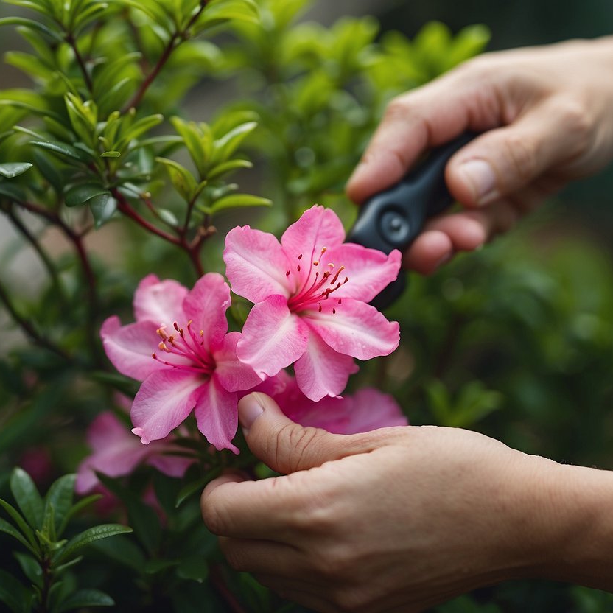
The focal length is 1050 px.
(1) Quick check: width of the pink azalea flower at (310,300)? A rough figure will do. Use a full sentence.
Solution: The span of the pink azalea flower at (310,300) from edge to edge is 0.07 m.
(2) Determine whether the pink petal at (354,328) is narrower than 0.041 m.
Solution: Yes
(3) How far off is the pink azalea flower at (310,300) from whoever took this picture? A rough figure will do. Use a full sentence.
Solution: The pink azalea flower at (310,300) lies at roughly 0.45 m from the camera.
